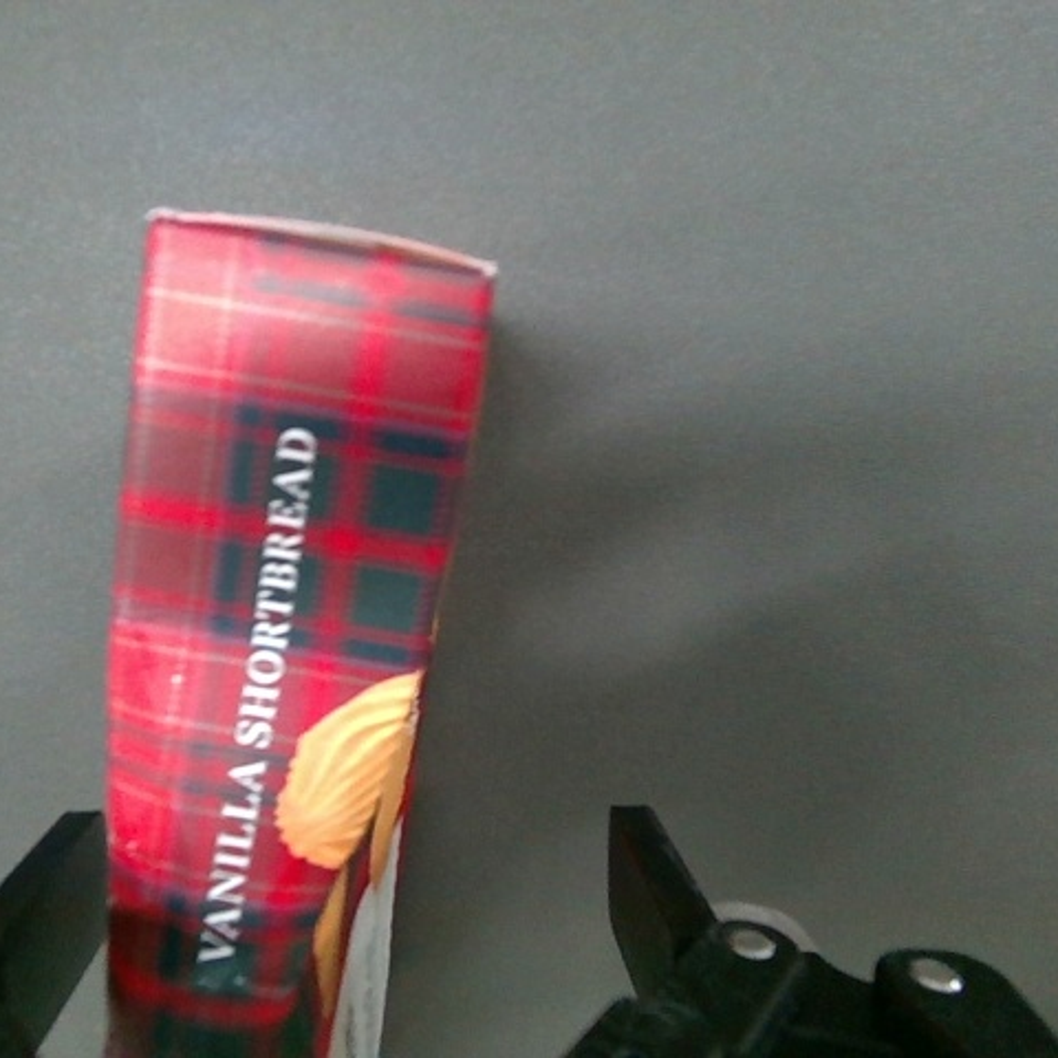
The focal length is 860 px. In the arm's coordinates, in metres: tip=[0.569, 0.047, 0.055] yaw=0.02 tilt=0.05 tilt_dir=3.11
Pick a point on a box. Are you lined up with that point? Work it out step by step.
Box: pixel (358, 884)
Where the gripper would land: (352, 814)
Offset right in the picture ≈ 0.007 m
Offset up in the picture ≈ 0.015 m (measured in the arm's xy plane; from this camera angle, the point appears below the landing spot)
Picture right, in the arm's axes = (cos(yaw), sin(yaw)) = (cos(0.02), sin(0.02)) = (1.000, 0.020)
Picture up, in the arm's axes = (-sin(yaw), cos(yaw)) = (-0.020, 1.000)
Move = offset right × picture right + offset up × picture up = 0.007 × (1.000, 0.020) + 0.015 × (-0.020, 1.000) = (0.007, 0.015) m
New position = tip + move = (0.569, 0.047) + (0.007, 0.015) = (0.576, 0.062) m
Length of the move = √(0.007² + 0.015²) = 0.017 m
Lined up (within 0.02 m)? 0.017 < 0.02, so yes
